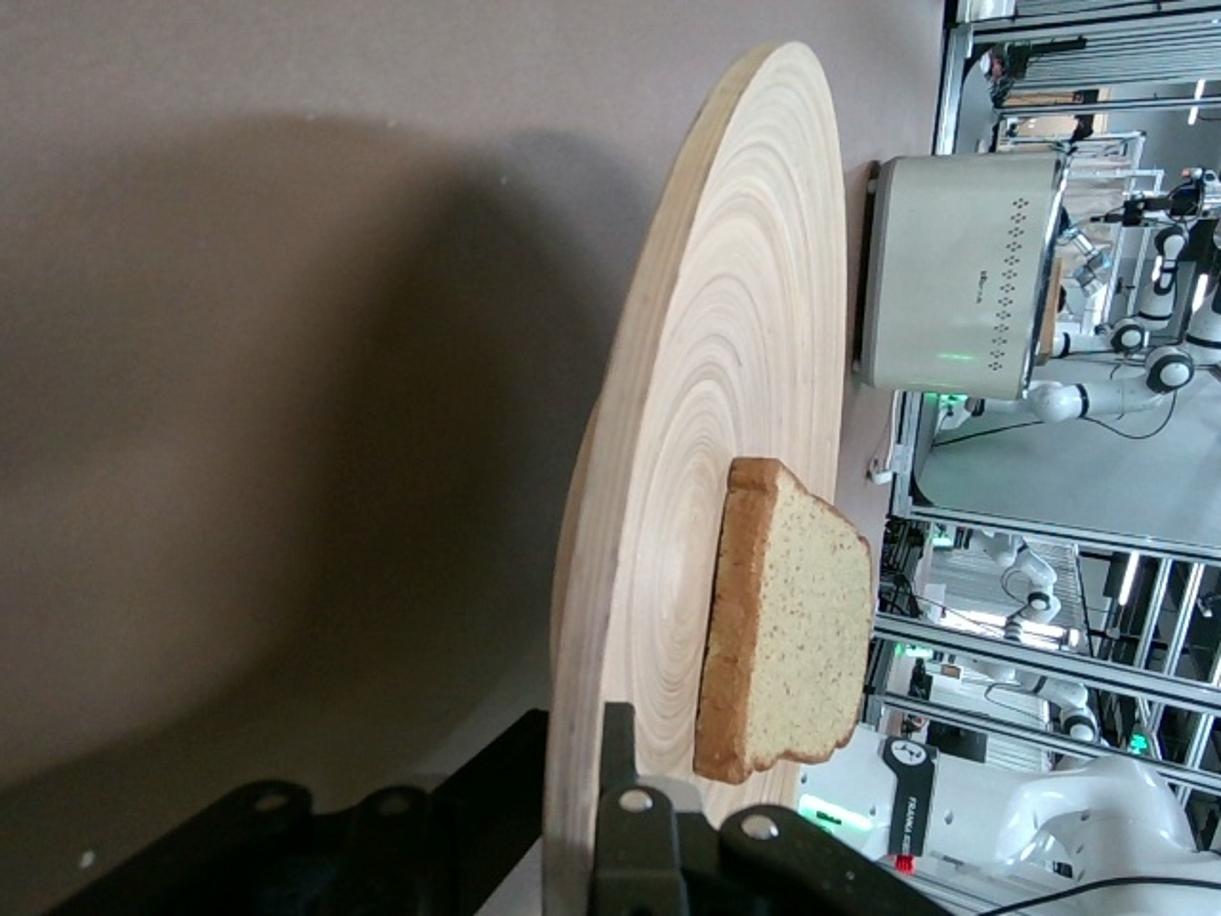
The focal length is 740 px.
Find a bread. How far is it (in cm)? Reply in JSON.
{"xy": [790, 624], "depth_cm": 26.8}
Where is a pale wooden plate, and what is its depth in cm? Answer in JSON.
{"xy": [727, 357], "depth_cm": 23.6}
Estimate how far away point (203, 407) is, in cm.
14.2
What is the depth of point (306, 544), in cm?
16.8
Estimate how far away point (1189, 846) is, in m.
0.694
